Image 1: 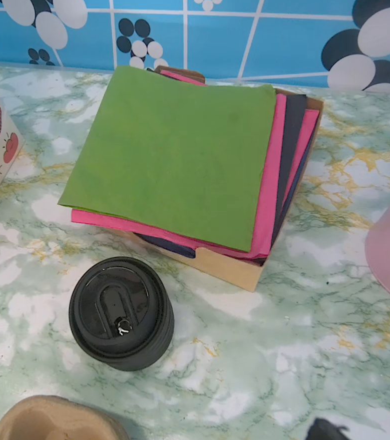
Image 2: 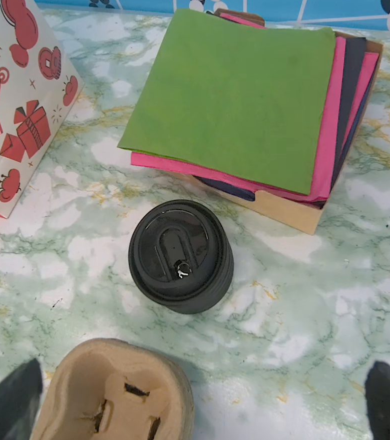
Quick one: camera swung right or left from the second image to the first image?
right
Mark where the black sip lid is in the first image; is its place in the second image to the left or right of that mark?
right
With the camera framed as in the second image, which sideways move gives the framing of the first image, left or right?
right
